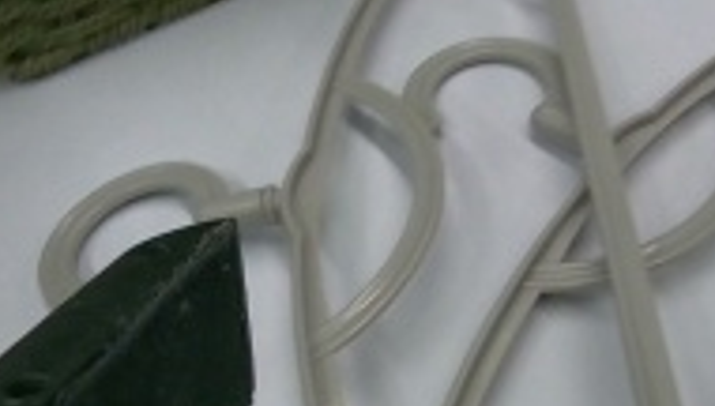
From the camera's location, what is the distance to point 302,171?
28.7 centimetres

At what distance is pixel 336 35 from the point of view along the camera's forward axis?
342 millimetres

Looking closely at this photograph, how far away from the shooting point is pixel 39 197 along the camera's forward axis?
314 millimetres

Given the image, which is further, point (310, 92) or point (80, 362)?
point (310, 92)

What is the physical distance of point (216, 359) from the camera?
9.3 centimetres

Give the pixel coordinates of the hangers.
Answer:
(547,280)

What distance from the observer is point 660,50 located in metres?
0.302

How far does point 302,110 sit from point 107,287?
236 millimetres

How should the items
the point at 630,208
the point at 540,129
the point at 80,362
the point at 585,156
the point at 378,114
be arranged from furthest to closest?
the point at 378,114 → the point at 540,129 → the point at 585,156 → the point at 630,208 → the point at 80,362

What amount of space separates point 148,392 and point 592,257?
0.191 metres

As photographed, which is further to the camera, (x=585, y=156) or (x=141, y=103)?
(x=141, y=103)

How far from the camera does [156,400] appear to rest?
0.081 metres

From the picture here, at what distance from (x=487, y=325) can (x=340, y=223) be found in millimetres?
69

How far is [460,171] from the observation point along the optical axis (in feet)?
0.928

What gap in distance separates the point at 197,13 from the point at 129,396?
31.2cm

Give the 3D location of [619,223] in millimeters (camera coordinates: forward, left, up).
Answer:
(233, -77, -6)

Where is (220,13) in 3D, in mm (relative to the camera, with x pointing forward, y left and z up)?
(367, 56, 81)

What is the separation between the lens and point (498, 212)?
0.877 ft
